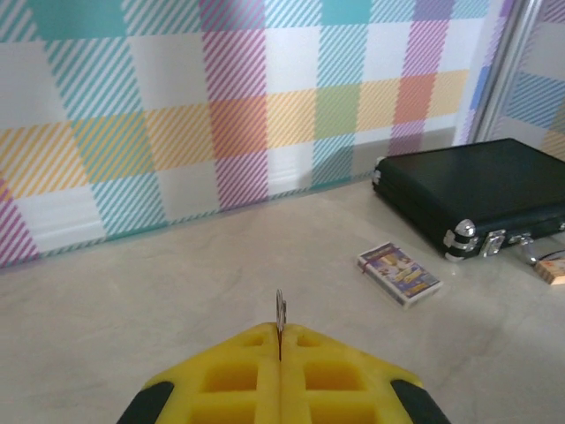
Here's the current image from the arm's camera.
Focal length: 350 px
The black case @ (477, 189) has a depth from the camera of 485 mm.
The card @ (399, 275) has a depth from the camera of 413 mm.
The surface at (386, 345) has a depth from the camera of 354 mm.
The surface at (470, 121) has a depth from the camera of 758 mm.
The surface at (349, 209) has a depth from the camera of 559 mm.
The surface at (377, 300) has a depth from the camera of 404 mm.
